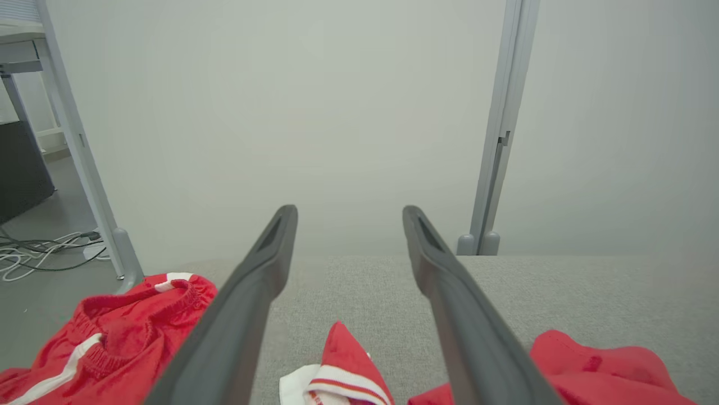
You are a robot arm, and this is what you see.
front-most of the spot at pixel column 382, row 160, the spot at pixel column 397, row 303:
The spot at pixel column 397, row 303
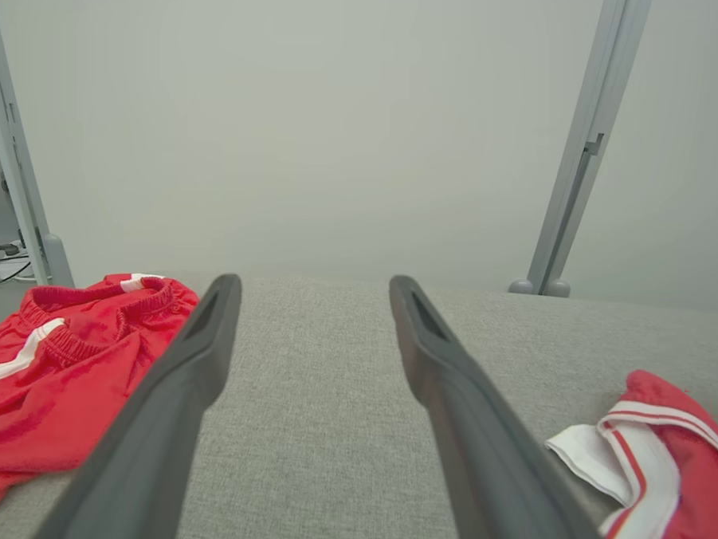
front-most of the spot at pixel column 435, row 366, the spot at pixel column 664, row 322:
The spot at pixel column 435, row 366
